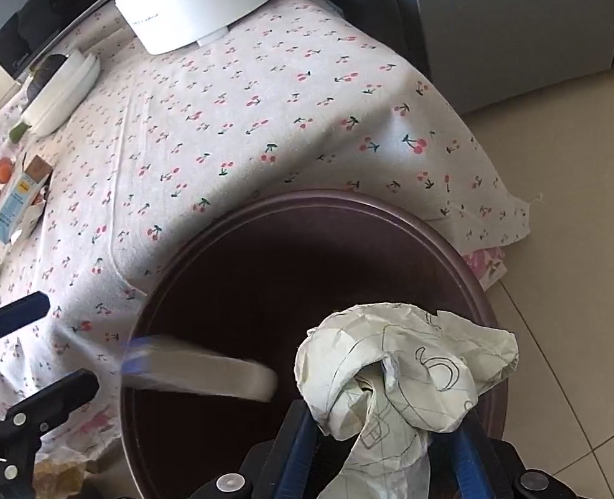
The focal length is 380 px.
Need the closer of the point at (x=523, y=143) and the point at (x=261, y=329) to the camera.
point at (x=261, y=329)

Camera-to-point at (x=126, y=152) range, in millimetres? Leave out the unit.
346

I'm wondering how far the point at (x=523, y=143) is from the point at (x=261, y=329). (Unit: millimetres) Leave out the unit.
498

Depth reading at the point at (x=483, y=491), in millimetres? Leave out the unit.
60

